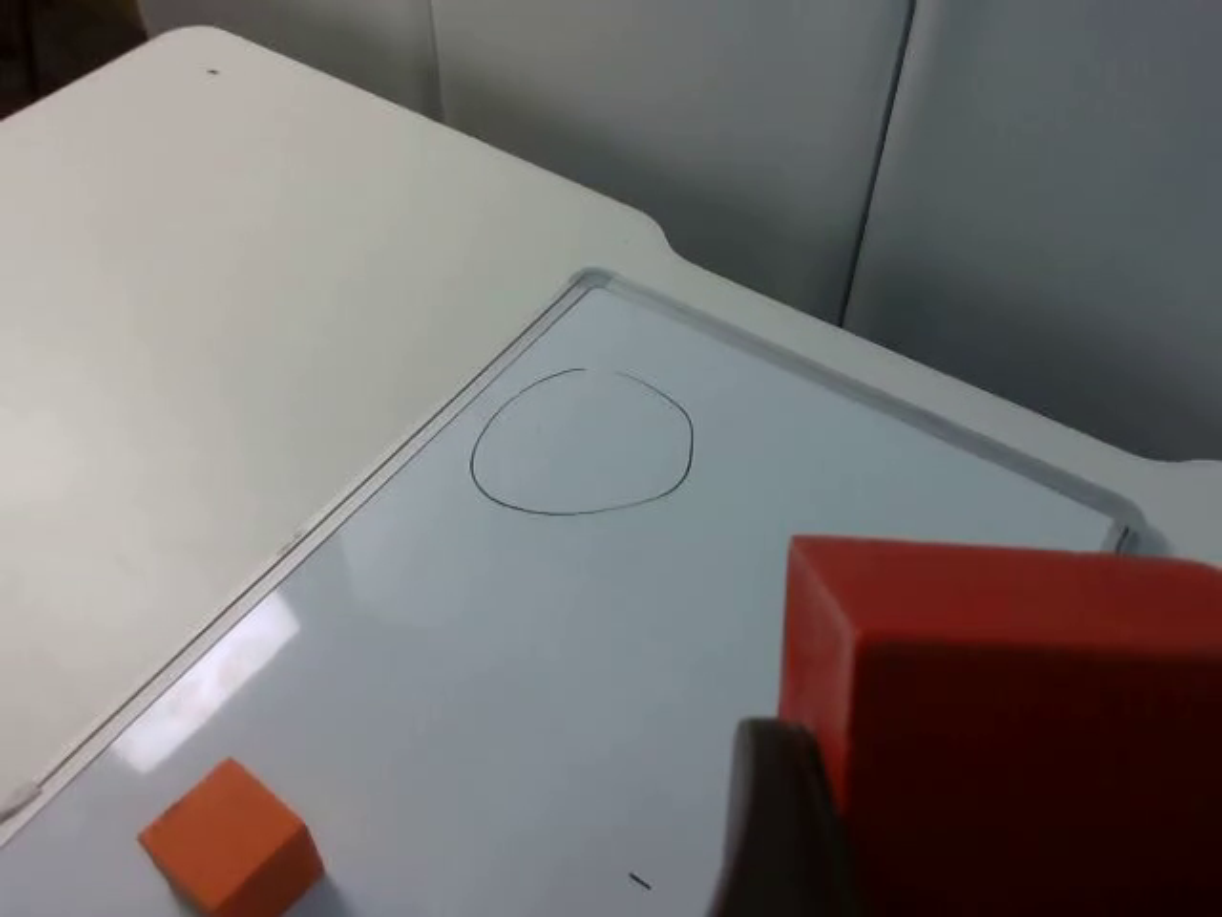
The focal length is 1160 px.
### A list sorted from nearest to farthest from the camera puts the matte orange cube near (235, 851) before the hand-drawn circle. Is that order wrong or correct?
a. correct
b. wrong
a

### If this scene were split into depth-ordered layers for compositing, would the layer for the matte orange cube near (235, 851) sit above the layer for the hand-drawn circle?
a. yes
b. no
a

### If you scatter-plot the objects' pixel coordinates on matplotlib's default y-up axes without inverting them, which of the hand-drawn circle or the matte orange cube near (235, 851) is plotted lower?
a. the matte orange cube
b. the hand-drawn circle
b

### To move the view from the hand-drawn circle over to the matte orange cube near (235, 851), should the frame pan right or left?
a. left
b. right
a

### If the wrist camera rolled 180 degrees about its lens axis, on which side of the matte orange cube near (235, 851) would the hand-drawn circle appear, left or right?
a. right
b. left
b

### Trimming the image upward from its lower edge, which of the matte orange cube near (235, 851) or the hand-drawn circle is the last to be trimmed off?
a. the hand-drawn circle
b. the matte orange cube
a

